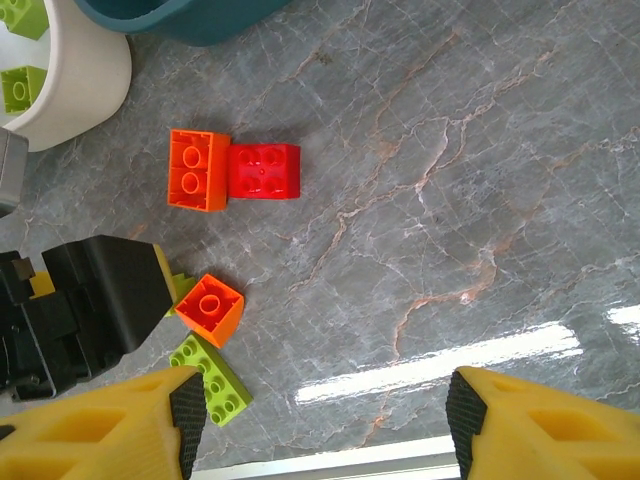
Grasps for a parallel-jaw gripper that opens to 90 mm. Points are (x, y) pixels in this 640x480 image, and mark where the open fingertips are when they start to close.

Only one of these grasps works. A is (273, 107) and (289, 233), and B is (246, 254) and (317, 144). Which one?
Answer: A

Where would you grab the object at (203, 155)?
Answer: [[235, 228], [244, 119]]

